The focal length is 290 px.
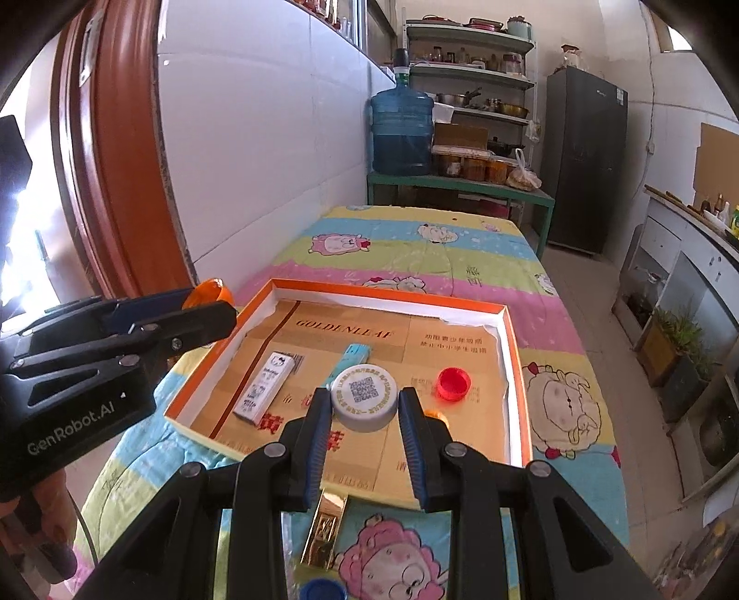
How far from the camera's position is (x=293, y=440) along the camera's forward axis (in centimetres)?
8.6

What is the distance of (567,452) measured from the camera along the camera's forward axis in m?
0.19

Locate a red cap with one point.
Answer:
(453, 384)

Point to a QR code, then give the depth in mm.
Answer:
[364, 398], 118 mm

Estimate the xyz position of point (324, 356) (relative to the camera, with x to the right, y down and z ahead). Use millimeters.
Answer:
(-44, 35, 288)

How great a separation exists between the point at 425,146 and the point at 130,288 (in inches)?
46.09

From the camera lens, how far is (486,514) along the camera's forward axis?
0.171 ft

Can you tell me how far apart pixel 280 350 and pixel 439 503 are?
255 millimetres

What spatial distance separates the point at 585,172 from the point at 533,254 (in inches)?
70.75

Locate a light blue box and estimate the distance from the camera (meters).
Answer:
(353, 353), 0.273 meters

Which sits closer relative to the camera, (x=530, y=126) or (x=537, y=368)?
(x=537, y=368)

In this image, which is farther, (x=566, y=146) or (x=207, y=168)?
(x=566, y=146)

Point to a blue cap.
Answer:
(323, 590)

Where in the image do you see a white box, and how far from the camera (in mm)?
[264,387], 245 mm

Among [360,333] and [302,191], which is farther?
[302,191]

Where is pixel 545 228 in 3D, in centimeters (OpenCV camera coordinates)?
(77.9, -41.0, 101.6)

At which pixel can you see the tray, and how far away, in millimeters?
[390, 291], 333 millimeters

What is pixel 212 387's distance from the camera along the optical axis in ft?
0.84

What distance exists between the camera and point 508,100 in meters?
1.56

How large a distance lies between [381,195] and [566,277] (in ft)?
4.14

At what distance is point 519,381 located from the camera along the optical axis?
0.738 feet

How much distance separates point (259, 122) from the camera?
378mm

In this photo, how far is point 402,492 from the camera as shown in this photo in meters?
0.18
